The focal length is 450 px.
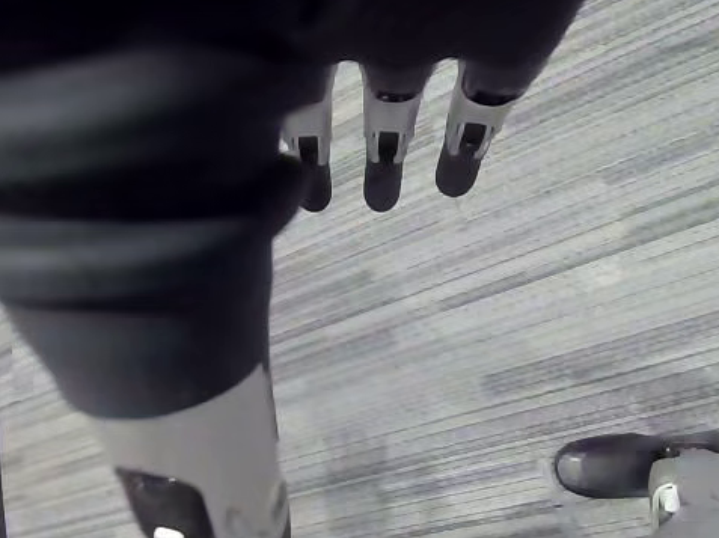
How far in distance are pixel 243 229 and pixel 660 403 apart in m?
0.602

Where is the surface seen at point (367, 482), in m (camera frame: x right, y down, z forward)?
(0.011, 0.302, 0.618)

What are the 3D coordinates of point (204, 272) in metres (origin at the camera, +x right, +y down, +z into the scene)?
(-0.016, 0.000, 0.047)

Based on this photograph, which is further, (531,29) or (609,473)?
(609,473)

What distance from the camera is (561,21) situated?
7.8 centimetres

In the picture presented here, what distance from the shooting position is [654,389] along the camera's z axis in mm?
519

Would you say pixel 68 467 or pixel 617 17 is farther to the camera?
pixel 68 467

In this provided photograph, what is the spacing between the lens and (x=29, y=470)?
85.9 cm

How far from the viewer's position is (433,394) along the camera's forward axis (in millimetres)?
608

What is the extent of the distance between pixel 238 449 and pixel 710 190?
64.3cm

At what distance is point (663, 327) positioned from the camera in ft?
1.735

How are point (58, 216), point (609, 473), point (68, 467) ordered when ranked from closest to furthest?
point (58, 216), point (609, 473), point (68, 467)

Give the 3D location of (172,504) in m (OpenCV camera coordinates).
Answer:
(-0.027, 0.034, 0.061)

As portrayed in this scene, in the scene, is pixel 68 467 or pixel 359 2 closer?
pixel 359 2

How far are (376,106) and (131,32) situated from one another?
102 mm

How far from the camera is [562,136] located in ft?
1.998

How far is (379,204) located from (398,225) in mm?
470

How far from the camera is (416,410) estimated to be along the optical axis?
2.008 ft

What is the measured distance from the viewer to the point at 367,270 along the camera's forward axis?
0.672m

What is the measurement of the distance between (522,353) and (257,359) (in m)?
0.566

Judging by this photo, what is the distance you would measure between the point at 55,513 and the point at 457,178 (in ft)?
3.362

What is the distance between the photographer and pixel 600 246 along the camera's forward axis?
22.37 inches

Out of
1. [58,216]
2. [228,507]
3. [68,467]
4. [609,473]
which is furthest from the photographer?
[68,467]
